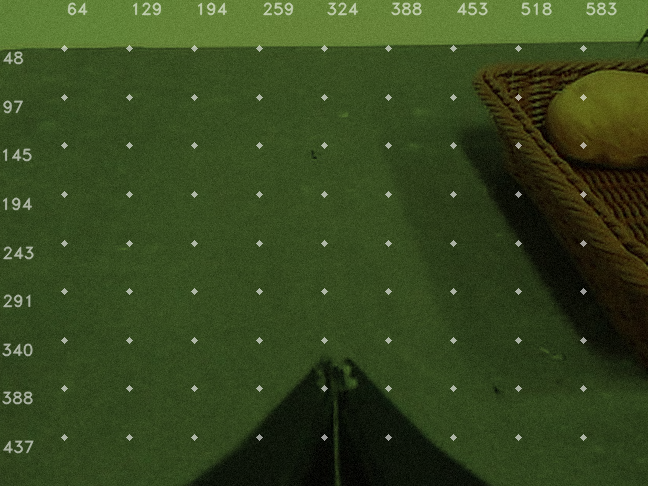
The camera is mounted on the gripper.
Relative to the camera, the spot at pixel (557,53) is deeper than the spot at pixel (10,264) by 34.5 cm.
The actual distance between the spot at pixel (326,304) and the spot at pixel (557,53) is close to 50.0 cm.
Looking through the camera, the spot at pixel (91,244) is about 39.9 cm away.
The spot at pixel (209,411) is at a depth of 29.1 cm.
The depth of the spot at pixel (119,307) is 35.0 cm.
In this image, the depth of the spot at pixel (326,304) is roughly 35.3 cm.
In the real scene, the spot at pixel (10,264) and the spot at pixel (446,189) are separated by 26.6 cm, point to point.
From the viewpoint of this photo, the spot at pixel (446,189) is 46.1 cm away.
